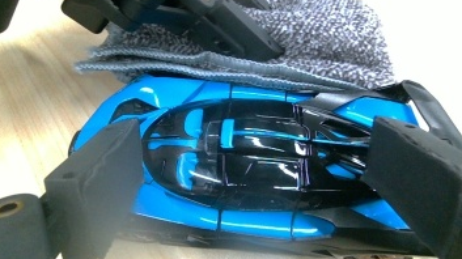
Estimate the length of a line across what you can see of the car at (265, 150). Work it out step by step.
Actual size ~ 6.2 cm
Edge pixels: (263, 247), (267, 89)
Apparent size = sqrt((267 - 263)**2 + (247 - 89)**2) = 158 px
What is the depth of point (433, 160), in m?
0.063
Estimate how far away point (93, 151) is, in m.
0.069
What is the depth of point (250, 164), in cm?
9.6
